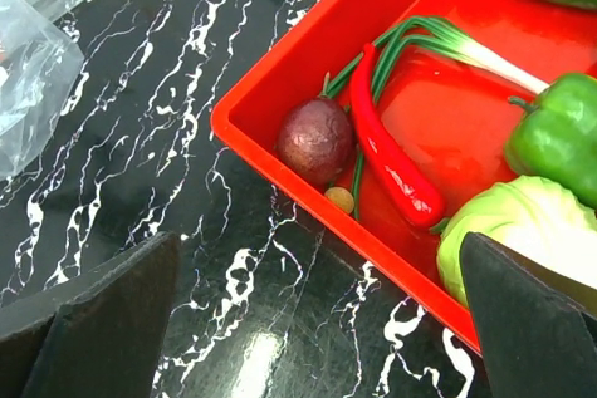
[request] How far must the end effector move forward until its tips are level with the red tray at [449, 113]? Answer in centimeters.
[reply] About 21.5 centimeters.
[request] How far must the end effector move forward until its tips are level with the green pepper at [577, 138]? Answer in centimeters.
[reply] About 13.1 centimeters.
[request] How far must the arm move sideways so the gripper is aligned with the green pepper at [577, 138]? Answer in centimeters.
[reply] 15.7 centimeters to the right, roughly.
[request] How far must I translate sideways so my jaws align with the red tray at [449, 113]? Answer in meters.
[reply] Best guess: 0.103 meters to the right.
